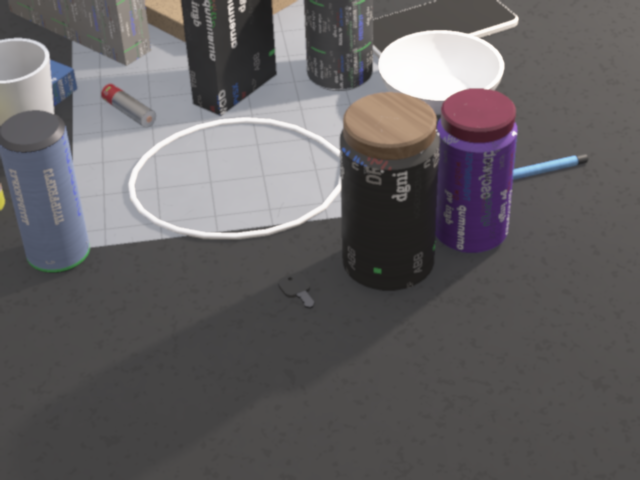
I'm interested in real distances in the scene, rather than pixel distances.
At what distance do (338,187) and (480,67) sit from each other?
21.9 centimetres

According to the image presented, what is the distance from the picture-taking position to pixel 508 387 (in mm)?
923

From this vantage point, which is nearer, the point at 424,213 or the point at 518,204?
the point at 424,213

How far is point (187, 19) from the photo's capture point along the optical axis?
3.741 feet

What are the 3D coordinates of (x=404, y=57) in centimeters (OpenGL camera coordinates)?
(8.3, 18.0, -122.3)

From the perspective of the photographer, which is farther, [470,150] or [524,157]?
[524,157]

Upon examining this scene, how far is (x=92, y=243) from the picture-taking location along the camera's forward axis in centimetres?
105.9

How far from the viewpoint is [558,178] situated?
110.6cm

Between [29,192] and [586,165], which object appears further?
[586,165]

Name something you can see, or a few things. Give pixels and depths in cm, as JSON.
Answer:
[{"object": "battery", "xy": [128, 105], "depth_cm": 118.2}]

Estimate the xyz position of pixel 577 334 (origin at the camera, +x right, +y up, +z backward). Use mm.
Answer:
(200, -73, -961)

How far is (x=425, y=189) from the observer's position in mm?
940

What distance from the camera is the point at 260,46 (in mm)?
1199

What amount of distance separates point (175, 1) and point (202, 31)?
0.19m

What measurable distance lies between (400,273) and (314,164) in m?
0.19

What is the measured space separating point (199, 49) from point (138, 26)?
0.417 ft

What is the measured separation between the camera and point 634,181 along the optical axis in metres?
1.10

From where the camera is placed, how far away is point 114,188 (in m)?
1.11
